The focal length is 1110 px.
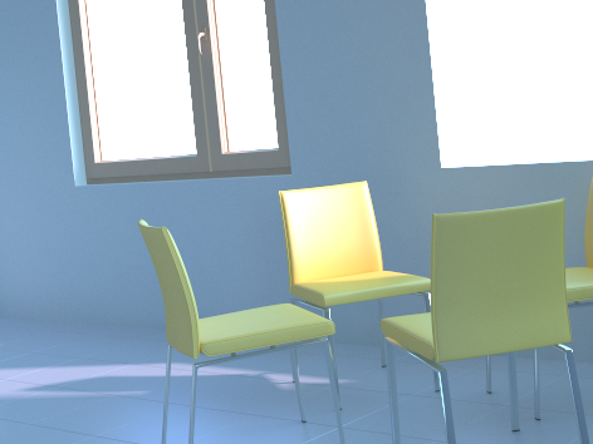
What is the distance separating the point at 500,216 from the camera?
8.82 ft

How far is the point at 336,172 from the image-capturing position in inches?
180

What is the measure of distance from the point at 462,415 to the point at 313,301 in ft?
2.04

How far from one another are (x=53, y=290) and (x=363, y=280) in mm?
2569

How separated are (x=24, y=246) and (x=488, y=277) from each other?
385 centimetres

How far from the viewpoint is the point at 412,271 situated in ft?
14.4

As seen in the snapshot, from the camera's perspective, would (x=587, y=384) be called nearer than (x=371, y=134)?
Yes

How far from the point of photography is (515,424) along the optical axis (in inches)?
128

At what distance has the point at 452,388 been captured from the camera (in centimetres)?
380

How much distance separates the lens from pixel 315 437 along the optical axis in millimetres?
3394

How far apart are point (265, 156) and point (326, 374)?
115cm

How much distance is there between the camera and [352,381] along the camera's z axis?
4.03m

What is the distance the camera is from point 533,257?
2.75 meters

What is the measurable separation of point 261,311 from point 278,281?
146cm

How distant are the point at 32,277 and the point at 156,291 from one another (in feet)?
3.26

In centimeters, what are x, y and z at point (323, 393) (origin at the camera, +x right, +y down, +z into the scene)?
(9, 59, 391)

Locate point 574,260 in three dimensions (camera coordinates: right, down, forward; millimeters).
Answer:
(978, 133, 3940)

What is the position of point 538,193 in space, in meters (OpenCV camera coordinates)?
(0.87, -0.10, 4.00)

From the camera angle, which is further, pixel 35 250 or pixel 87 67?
pixel 35 250

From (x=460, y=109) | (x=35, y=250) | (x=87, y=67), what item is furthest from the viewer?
(x=35, y=250)

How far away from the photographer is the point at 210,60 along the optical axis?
5.04 meters

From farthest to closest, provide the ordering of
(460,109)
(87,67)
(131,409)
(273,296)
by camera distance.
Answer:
(87,67), (273,296), (460,109), (131,409)
